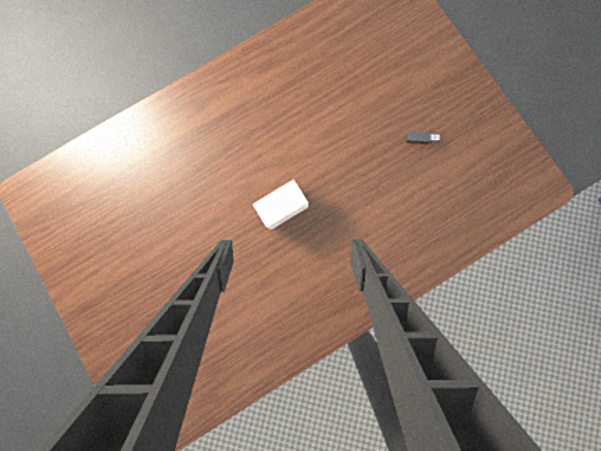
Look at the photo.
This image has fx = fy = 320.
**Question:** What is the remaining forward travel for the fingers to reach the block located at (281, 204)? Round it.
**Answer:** ~23 cm

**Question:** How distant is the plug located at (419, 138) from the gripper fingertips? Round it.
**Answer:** ~34 cm

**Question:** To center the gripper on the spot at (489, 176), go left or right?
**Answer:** Right

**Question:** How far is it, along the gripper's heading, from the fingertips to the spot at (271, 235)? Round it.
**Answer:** ~26 cm

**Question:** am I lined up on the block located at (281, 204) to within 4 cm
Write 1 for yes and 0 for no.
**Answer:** 0

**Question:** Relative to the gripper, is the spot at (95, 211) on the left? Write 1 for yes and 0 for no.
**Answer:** 1

